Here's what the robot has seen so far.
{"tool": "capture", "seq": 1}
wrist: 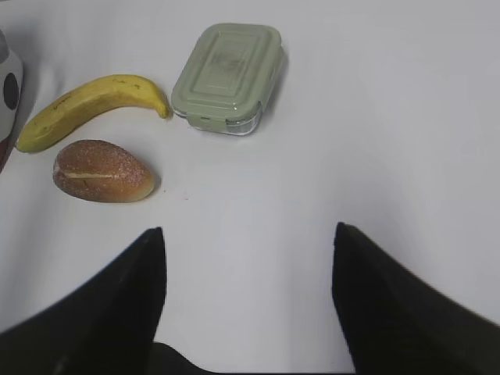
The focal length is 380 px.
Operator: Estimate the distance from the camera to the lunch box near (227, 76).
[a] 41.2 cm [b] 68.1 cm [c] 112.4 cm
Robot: a
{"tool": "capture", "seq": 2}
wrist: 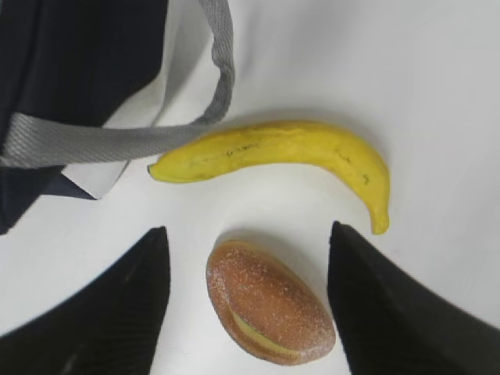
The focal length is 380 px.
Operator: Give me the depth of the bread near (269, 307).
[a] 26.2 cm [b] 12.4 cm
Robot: a
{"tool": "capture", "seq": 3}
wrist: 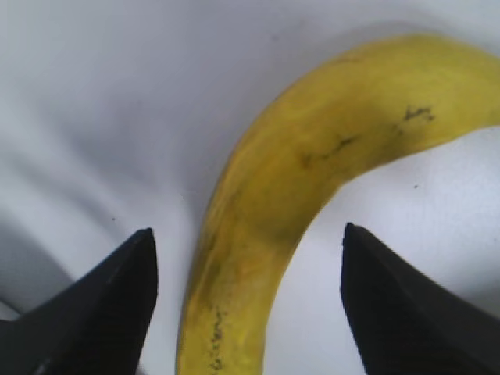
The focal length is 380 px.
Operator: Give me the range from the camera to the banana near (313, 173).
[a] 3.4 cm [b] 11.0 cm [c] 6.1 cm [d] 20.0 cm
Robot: b
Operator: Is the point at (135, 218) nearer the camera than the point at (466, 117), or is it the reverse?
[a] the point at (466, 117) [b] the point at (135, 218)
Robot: a
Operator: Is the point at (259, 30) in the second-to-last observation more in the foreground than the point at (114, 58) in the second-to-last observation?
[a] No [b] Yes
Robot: a
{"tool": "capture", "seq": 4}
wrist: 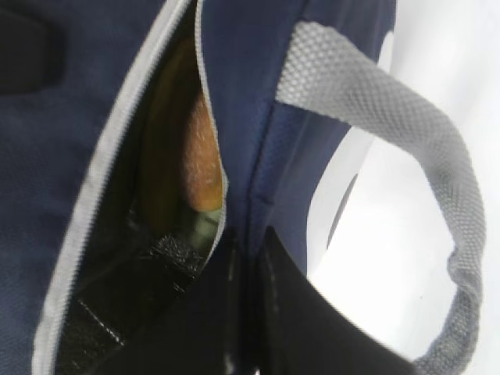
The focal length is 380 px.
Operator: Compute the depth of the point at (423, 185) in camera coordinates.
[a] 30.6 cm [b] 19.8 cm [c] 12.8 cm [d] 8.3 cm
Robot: a
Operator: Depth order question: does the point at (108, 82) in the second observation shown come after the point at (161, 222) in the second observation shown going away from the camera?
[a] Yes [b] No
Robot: b
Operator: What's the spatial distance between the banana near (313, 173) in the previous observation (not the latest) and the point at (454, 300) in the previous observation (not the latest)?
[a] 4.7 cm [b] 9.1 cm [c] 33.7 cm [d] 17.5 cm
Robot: a
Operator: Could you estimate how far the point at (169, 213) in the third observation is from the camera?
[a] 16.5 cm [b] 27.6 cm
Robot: a
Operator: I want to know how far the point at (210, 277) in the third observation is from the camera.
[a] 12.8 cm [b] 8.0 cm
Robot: a
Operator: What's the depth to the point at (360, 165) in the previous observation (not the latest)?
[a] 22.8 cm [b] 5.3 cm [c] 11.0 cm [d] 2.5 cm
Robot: c
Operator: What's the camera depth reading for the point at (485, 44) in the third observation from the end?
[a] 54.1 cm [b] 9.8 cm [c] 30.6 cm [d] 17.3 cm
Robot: c
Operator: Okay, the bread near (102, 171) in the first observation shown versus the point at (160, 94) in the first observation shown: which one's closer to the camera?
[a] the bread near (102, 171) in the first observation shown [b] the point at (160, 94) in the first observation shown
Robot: a
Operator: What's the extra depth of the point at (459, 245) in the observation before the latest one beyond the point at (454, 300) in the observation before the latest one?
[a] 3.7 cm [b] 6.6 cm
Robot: b
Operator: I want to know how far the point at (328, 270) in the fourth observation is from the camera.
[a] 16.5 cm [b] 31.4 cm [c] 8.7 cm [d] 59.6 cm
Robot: b
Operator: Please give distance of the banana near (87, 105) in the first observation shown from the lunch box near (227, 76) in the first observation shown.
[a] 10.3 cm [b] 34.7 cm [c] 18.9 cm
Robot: c
